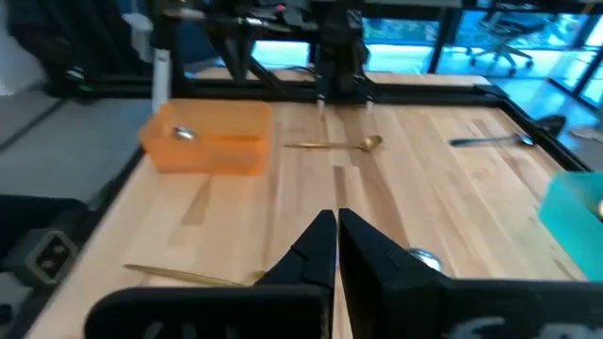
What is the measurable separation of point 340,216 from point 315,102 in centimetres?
60.9

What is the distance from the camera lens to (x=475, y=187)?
1.595 feet

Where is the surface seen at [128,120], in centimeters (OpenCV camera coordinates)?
(-127.1, -35.9, 216.8)

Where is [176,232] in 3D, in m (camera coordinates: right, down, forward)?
(-0.170, 0.080, 0.398)

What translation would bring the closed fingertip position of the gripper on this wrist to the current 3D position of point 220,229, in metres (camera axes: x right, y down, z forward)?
(-0.124, 0.059, 0.295)

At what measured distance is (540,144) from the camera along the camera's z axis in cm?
58.6

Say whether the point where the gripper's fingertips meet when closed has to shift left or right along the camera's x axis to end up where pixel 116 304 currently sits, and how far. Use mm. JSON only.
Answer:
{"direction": "left", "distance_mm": 33}

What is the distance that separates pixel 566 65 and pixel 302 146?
405.1cm

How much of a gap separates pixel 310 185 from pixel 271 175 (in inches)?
2.58

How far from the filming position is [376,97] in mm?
687

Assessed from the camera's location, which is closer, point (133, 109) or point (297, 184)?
point (297, 184)

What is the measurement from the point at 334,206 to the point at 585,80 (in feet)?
11.61

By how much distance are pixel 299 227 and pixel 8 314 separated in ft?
1.03

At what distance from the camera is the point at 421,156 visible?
54.4 centimetres

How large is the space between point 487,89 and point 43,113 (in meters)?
2.77

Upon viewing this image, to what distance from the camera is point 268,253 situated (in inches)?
14.84

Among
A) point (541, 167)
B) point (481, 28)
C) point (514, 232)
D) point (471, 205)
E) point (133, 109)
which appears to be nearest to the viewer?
point (514, 232)

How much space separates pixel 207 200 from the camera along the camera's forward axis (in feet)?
1.45

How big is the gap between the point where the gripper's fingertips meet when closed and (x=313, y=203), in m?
0.34

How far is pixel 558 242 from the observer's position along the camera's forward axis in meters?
0.40

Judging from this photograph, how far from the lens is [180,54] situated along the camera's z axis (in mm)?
608

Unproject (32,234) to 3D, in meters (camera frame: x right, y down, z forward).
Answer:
(-0.288, 0.068, 0.318)

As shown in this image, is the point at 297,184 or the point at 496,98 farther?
the point at 496,98

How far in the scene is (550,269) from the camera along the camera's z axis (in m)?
0.37

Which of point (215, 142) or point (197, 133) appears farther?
point (197, 133)

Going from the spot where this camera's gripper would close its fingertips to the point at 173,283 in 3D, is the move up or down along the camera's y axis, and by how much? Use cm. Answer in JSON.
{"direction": "down", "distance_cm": 10.9}

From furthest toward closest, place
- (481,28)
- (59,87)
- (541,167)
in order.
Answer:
1. (481,28)
2. (59,87)
3. (541,167)
